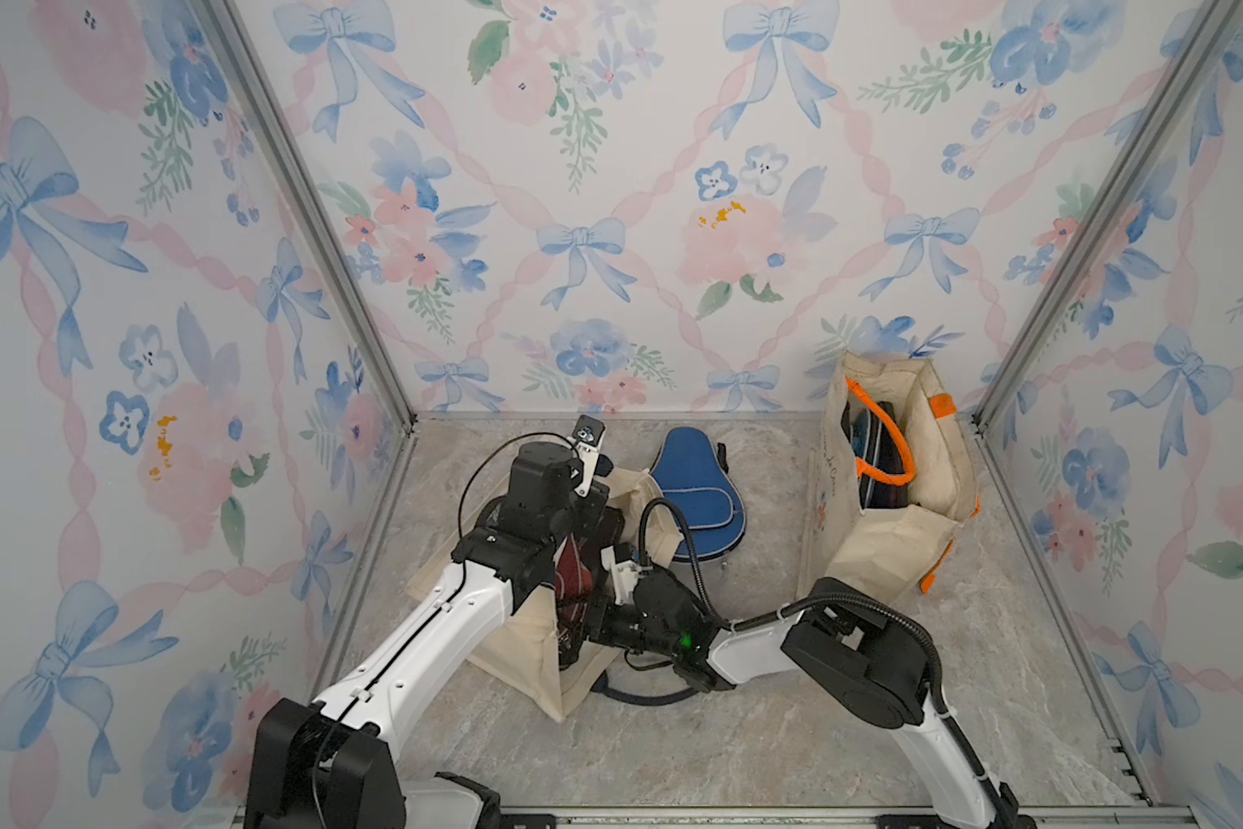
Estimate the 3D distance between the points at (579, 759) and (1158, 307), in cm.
101.1
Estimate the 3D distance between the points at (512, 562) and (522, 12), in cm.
68.1
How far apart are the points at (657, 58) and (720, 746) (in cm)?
92.0
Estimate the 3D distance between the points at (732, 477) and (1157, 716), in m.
0.71
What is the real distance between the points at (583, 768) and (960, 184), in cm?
100.5
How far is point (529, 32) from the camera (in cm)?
76.6
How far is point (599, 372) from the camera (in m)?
1.19
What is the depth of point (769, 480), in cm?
113.5
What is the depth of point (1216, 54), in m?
0.75
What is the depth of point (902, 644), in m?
0.57
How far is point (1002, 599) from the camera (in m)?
0.98
